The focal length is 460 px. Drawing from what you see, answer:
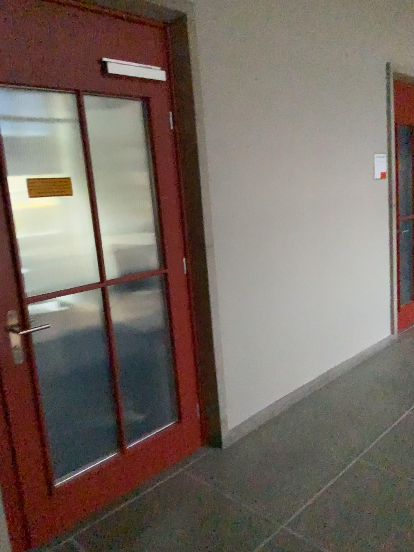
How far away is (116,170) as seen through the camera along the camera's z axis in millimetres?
2215

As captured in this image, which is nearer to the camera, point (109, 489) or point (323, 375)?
point (109, 489)

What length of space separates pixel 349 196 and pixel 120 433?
2516 millimetres

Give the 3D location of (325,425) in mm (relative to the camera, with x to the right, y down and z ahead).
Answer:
(745, 965, 2852)

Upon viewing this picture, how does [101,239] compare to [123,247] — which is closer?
[101,239]

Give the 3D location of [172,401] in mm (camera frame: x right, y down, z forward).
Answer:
(-190, 741, 2588)

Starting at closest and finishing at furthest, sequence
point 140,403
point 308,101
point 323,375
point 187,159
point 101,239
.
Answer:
point 101,239
point 187,159
point 140,403
point 308,101
point 323,375

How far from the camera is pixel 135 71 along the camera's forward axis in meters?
2.27

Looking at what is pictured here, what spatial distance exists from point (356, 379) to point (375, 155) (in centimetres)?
192

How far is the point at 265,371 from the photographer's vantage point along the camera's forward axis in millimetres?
3025

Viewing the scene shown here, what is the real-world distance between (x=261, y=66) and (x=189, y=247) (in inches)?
48.4

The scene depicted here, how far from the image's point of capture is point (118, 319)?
2.70 metres

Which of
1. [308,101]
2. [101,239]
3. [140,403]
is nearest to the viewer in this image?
[101,239]

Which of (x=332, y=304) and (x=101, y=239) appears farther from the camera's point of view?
(x=332, y=304)

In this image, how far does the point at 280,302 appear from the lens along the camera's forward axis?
310 centimetres

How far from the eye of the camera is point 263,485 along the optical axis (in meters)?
2.32

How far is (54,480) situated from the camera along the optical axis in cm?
206

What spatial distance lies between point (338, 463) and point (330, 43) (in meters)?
2.83

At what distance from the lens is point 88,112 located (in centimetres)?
208

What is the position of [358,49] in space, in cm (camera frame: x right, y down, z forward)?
(119, -173, 360)

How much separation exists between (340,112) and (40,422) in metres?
2.95

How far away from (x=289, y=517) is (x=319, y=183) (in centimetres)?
220

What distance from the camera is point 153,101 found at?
2.36 m
